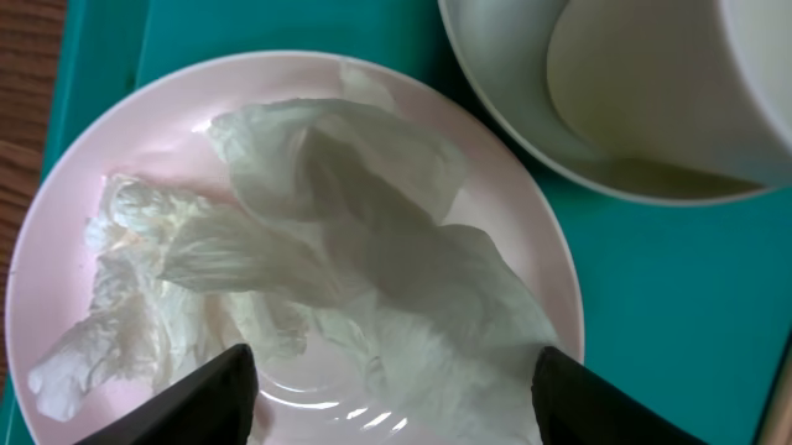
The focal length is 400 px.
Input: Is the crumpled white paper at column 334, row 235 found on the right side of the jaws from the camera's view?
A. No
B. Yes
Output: A. No
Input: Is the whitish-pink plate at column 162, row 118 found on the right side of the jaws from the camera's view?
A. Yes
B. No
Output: B. No
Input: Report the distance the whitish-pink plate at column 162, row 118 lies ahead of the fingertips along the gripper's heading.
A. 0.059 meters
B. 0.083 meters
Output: A. 0.059 meters
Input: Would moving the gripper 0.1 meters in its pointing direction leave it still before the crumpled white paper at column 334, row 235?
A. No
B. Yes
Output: A. No
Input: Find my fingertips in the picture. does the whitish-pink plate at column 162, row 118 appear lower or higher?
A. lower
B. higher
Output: B. higher
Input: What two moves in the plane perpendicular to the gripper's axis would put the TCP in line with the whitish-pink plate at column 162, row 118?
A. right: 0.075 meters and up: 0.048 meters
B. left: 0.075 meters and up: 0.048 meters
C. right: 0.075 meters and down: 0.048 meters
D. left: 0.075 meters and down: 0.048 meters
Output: B. left: 0.075 meters and up: 0.048 meters
